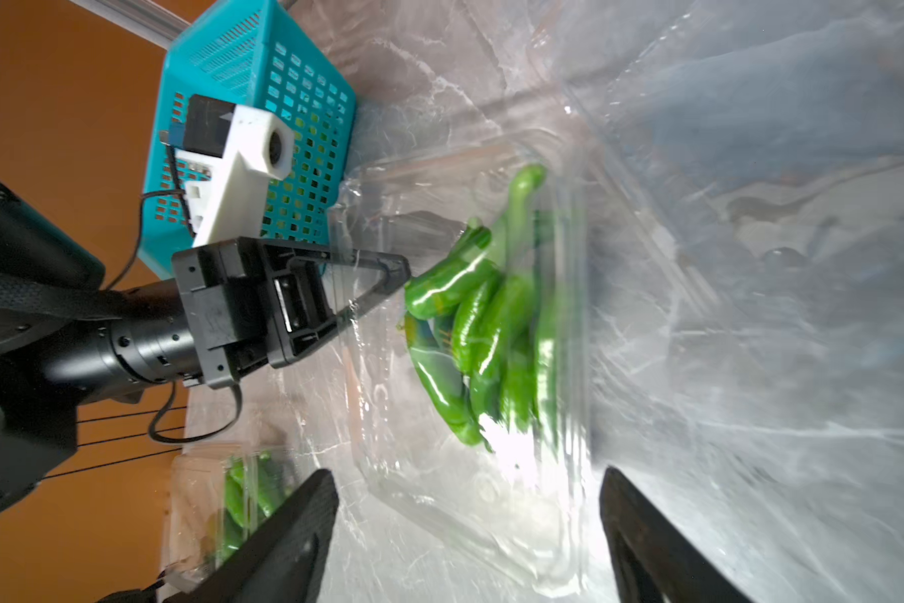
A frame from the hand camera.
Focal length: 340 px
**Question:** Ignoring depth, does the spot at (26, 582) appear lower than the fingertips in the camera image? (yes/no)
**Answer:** yes

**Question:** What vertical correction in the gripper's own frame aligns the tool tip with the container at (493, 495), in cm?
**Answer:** down by 12.0 centimeters

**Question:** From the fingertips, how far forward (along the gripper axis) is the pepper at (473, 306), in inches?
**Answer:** 3.5 inches

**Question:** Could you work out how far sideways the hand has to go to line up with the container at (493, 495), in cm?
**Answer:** right by 1.7 centimeters

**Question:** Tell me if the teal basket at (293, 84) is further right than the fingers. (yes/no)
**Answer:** no

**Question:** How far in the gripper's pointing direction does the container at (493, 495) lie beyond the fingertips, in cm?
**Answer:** 8.0 centimeters

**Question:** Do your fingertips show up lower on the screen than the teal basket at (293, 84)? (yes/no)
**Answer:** yes

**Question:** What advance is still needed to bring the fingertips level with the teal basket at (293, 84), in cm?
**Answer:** 26.3 centimeters

